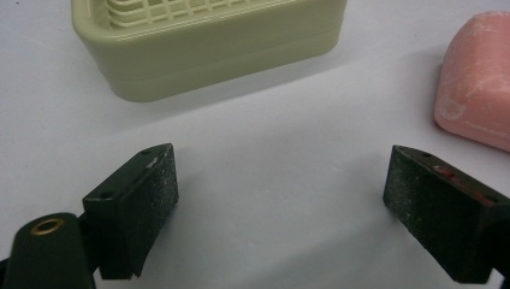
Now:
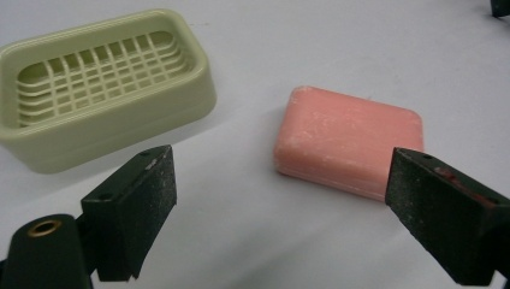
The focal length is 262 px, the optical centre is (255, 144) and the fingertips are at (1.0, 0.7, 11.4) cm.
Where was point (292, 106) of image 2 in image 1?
[486, 35]
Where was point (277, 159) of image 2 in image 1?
[463, 108]
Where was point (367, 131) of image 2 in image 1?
out of view
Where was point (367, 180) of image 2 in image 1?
out of view
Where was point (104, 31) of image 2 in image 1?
out of view
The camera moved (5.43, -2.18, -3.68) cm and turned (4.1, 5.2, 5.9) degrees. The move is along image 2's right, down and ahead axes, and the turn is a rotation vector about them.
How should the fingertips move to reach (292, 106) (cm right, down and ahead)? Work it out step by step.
In image 1: (486, 35)
Lens distortion: small
With the camera's turn undone = (486, 35) rotated by (-4.1, -5.2, -5.9) degrees = (431, 43)
Parallax in x = 431 - 292 = 139 px
Pixels from centre = 431 - 255 = 176 px
Depth = (focal length × move right - pixels from centre × move ahead) / parallax = (262 × 5.43 - 176 × (-3.68)) / 139 = (1422.66 - (-647.68)) / 139 = 2070.34 / 139 = 14.9 cm
Right of the camera = (x - centre x) × depth / focal length = (292 - 255) × 14.9 / 262 = 2.1 cm
Down from the camera = (y - centre y) × depth / focal length = (106 - 144) × 14.9 / 262 = -2.2 cm
Offset = (right, down, depth) - fingertips = (2.1, -2.2, 14.9) - (1.0, 0.7, 11.4) = (1.1, -2.9, 3.5) cm
Would the fingertips close on that exact spot? no
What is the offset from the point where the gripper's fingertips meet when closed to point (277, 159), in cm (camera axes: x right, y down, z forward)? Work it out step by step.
In image 1: (463, 108)
Lens distortion: small
With the camera's turn undone = (463, 108) rotated by (-4.1, -5.2, -5.9) degrees = (422, 110)
Parallax in x = 422 - 277 = 145 px
Pixels from centre = 422 - 255 = 167 px
Depth = (focal length × move right - pixels from centre × move ahead) / parallax = (262 × 5.43 - 167 × (-3.68)) / 145 = (1422.66 - (-614.56)) / 145 = 2037.22 / 145 = 14.0 cm
Right of the camera = (x - centre x) × depth / focal length = (277 - 255) × 14.0 / 262 = 1.2 cm
Down from the camera = (y - centre y) × depth / focal length = (159 - 144) × 14.0 / 262 = 0.8 cm
Offset = (right, down, depth) - fingertips = (1.2, 0.8, 14.0) - (1.0, 0.7, 11.4) = (0.2, 0.1, 2.6) cm
Would the fingertips close on that exact spot? no
